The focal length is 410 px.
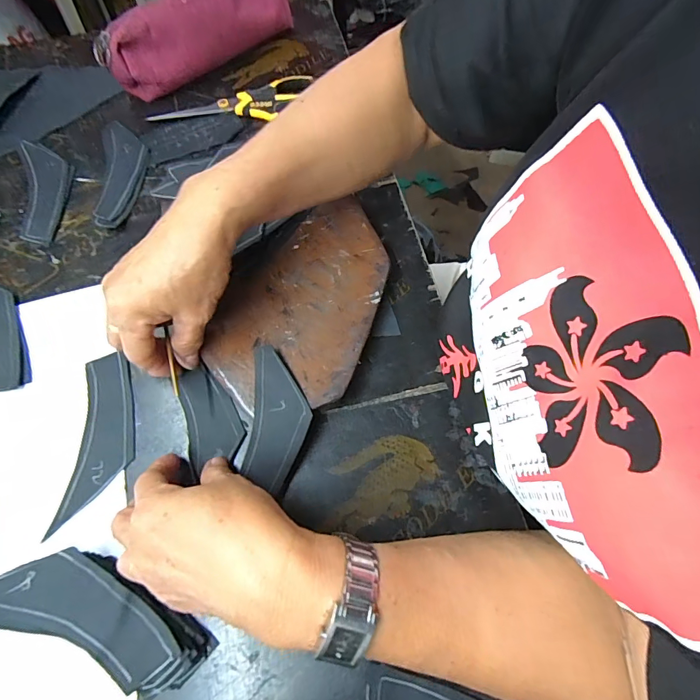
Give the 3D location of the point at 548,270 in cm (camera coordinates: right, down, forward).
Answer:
(10.1, -4.0, 20.4)

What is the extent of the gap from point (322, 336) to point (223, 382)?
0.085m

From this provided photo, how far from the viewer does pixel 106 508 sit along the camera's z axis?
0.986 feet

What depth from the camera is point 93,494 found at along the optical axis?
30.4 cm

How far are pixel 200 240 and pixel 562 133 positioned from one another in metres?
0.209

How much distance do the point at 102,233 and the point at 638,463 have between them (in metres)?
0.453

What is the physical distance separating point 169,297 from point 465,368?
20.6cm

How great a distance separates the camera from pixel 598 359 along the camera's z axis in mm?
186

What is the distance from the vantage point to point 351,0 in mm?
1515

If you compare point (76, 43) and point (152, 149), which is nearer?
point (152, 149)

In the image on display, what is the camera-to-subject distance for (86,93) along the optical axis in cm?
47.3

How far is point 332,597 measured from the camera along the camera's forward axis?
0.189 m

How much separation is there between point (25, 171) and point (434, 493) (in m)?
0.513

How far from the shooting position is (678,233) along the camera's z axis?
0.155m

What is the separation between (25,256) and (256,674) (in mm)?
407

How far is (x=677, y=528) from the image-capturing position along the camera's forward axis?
5.76 inches

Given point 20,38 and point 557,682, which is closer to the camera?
point 557,682

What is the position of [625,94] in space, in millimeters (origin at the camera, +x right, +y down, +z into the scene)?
(110, -102, 160)

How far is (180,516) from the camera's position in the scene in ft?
0.700

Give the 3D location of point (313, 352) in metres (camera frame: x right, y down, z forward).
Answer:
(-0.029, 0.002, 0.322)

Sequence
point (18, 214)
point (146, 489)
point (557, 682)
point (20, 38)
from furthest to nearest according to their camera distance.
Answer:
1. point (20, 38)
2. point (18, 214)
3. point (146, 489)
4. point (557, 682)

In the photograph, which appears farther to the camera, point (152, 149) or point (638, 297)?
point (152, 149)

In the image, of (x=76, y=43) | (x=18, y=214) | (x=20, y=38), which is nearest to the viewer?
(x=18, y=214)
